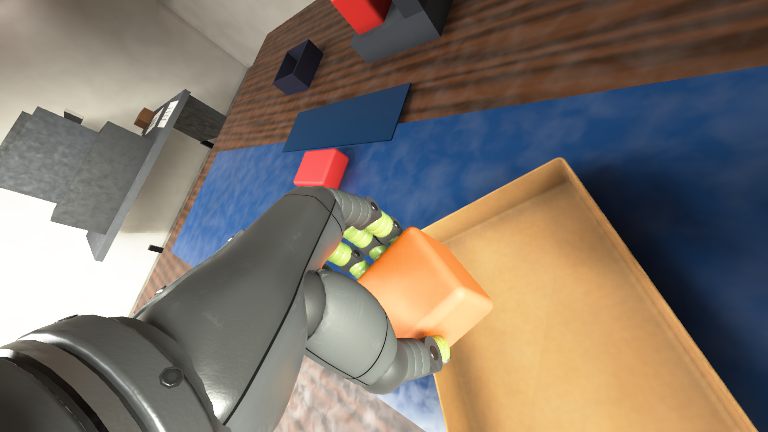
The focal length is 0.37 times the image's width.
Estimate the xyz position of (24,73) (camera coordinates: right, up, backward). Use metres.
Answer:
(-3.771, 1.495, -3.155)

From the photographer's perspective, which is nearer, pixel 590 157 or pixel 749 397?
pixel 749 397

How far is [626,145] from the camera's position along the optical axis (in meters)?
0.348

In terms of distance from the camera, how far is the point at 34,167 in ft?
7.717

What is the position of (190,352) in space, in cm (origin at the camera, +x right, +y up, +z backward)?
(-4.1, -2.9, -6.4)

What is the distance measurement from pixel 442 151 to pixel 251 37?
4.569 m

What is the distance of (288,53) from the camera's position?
1078 millimetres

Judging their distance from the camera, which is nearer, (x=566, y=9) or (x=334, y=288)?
(x=334, y=288)

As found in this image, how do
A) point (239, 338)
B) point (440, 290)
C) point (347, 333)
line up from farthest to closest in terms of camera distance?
point (440, 290)
point (347, 333)
point (239, 338)

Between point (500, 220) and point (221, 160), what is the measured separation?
124.1 centimetres

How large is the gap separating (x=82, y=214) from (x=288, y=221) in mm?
3367

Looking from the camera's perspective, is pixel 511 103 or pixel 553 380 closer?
pixel 553 380

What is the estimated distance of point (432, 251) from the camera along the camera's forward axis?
176 mm

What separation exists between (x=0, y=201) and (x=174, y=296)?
4.967m

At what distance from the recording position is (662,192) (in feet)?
1.022

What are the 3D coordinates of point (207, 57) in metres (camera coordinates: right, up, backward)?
(-2.552, 2.292, -4.347)

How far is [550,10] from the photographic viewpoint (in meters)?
0.497

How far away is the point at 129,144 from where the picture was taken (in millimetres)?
2620

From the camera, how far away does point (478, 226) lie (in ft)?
1.386

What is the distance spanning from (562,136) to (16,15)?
5202 millimetres

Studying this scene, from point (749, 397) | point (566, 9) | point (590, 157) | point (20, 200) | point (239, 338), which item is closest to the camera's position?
point (239, 338)

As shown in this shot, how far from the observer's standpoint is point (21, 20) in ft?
10.202

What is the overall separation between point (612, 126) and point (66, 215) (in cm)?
344.8
